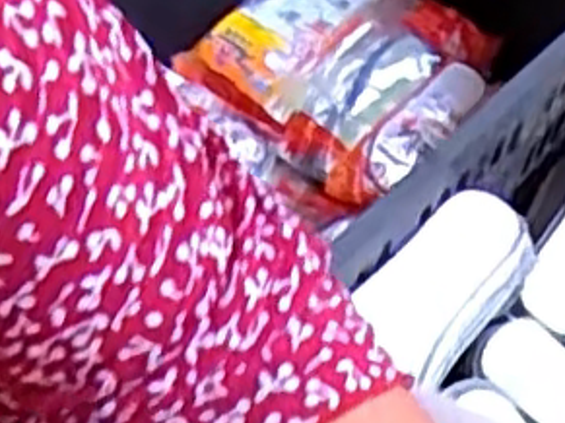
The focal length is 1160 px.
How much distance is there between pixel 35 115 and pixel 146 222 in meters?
0.049

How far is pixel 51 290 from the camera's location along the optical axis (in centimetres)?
28.1

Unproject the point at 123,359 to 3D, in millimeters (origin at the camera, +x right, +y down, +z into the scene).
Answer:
(-41, 39, 306)

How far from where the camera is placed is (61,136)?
26.4cm

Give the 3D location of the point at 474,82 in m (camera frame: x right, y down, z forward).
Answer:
(0.178, -0.119, 1.069)

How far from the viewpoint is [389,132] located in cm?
102.0

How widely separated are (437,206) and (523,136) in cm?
9.1

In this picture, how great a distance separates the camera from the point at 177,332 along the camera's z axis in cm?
31.3

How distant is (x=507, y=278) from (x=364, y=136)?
29.8 cm

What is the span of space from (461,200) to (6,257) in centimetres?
51.9

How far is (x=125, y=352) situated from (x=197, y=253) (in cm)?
3.2

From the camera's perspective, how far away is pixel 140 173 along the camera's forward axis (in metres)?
0.291

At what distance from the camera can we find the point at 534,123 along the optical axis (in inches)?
33.48

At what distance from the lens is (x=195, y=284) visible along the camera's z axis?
1.022 feet

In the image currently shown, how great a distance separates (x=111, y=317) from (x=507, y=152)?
0.548 m

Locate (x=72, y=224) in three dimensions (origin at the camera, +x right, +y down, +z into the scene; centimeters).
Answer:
(-4.8, 0.3, 27.5)

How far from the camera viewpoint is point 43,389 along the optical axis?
30.9 cm

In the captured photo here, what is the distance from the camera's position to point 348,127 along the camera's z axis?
1.016 metres
